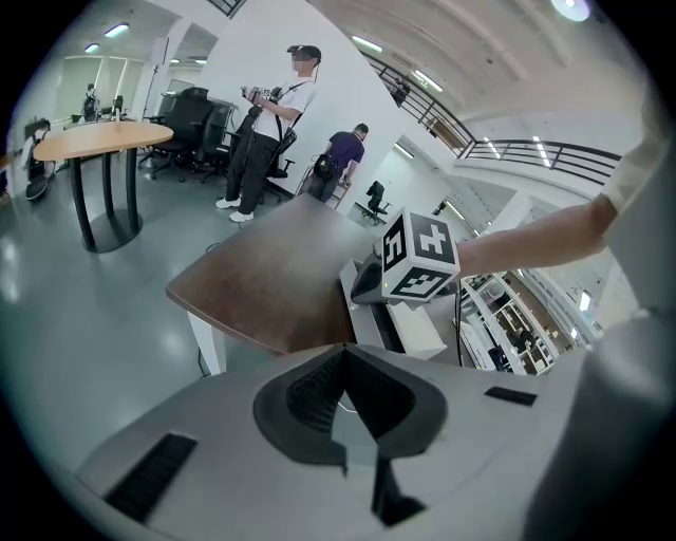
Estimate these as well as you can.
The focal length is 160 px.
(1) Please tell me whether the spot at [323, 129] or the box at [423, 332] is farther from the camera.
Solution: the spot at [323, 129]
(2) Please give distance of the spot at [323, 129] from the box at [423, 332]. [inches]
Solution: 114.7 inches
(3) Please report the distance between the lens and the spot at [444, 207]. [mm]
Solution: 4644 millimeters
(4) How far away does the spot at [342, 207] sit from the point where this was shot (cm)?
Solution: 269.8 centimeters
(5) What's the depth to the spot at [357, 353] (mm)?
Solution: 94 millimeters
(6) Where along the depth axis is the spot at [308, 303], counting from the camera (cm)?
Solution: 33.2 centimeters
